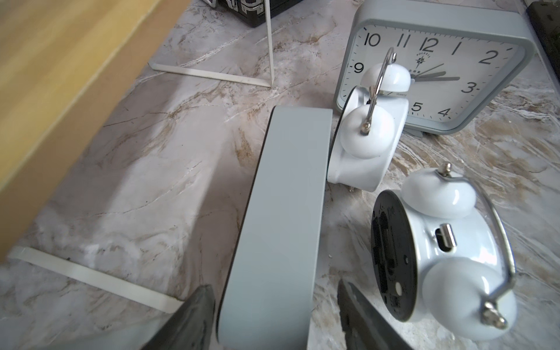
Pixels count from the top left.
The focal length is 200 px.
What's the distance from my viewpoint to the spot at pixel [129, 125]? 10.4 in.
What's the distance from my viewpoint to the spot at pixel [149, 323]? 6.8 in.
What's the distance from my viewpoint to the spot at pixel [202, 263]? 7.5 in.
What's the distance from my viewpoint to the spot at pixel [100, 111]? 2.7 in.
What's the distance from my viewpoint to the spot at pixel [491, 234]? 4.2 in.
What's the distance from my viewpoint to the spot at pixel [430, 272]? 4.1 in.
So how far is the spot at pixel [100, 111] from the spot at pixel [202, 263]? 6.2 in.
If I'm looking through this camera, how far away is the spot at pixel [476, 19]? 6.4 in.
